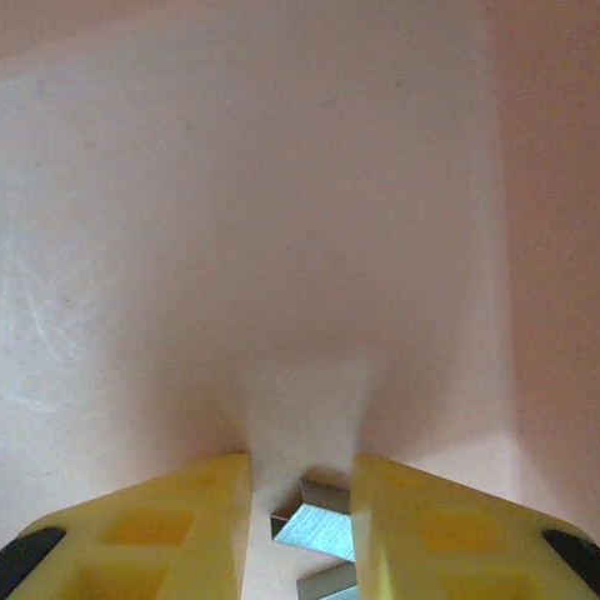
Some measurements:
Q: I need to line up with the staples at [315, 531]. How far sideways?
A: right 0.003 m
